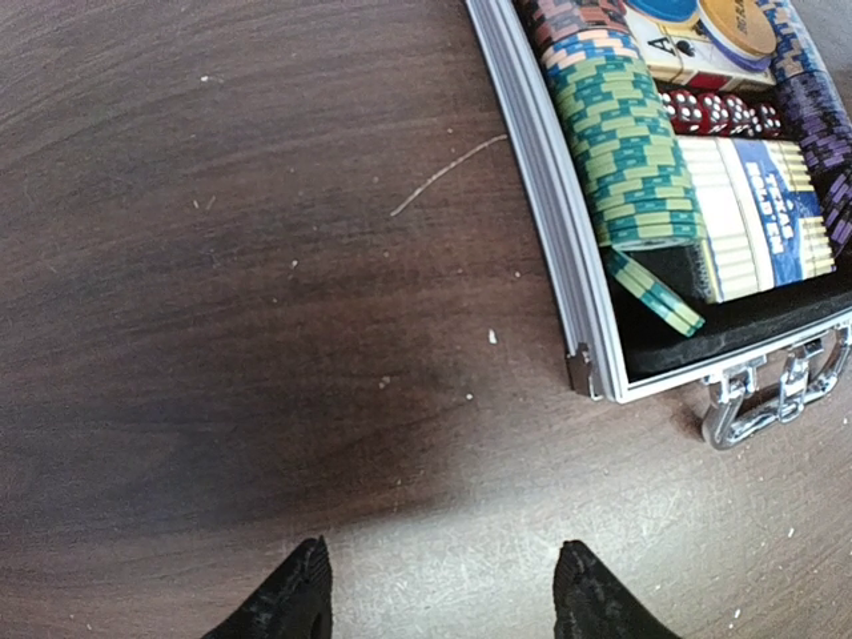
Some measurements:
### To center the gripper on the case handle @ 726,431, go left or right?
Right.

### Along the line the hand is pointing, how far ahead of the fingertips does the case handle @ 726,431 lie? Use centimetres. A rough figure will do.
6 cm.

